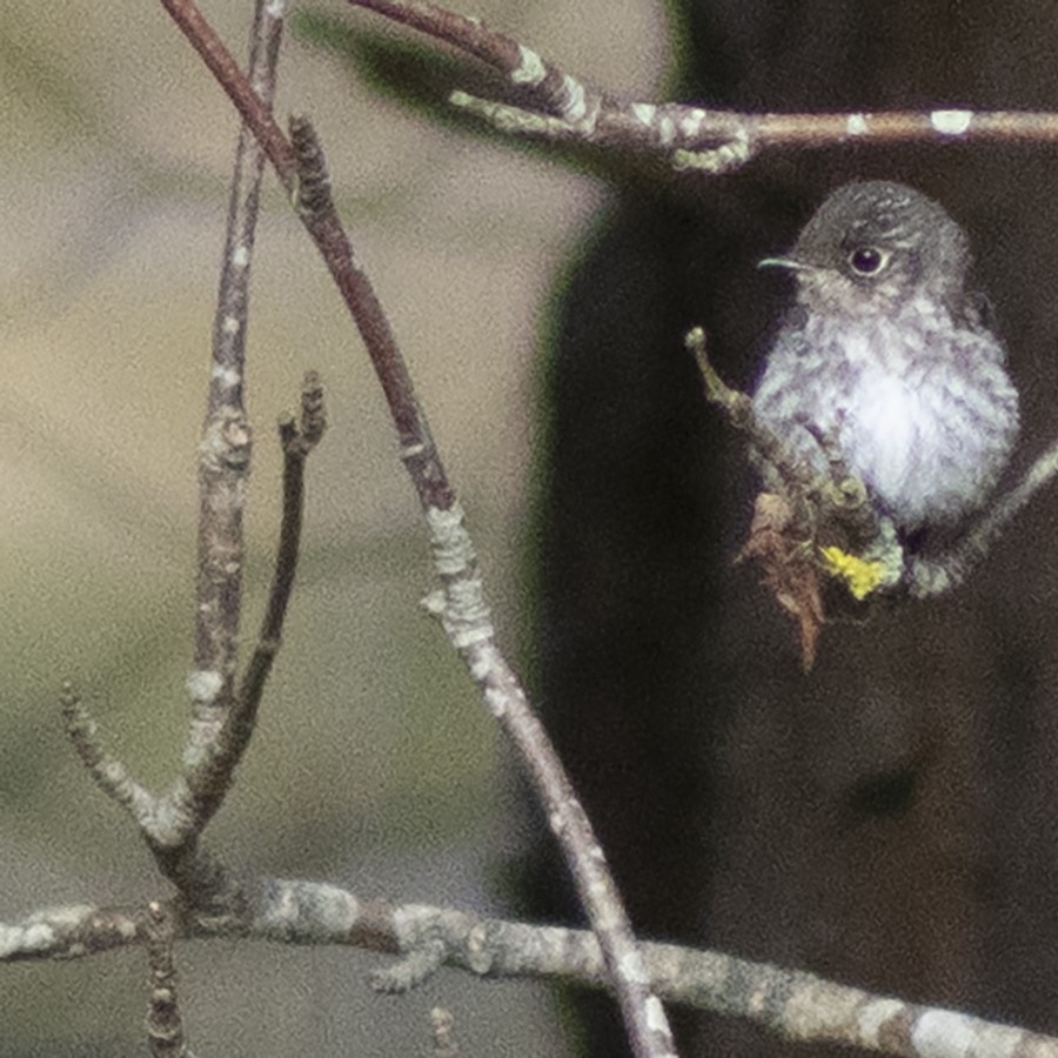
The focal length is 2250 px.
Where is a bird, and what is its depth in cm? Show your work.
Position in the image: (890, 359)
Edge pixels: (848, 183), (932, 536)
Size in the image = √((932 - 848)² + (536 - 183)²) = 363 px
Real size ≈ 7.4 cm
Distance = focal length · real size / size in the image = 2250 · 7.4 / 363 = 45.9 cm
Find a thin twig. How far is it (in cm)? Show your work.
Position in the image: (285, 557)
Edge pixels: (238, 757), (316, 374)
Size in the image = √((316 - 238)² + (757 - 374)²) = 391 px
Real size ≈ 6.0 cm
Distance = focal length · real size / size in the image = 2250 · 6.0 / 391 = 34.5 cm
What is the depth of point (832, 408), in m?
0.458
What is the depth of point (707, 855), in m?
0.468
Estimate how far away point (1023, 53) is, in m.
0.448
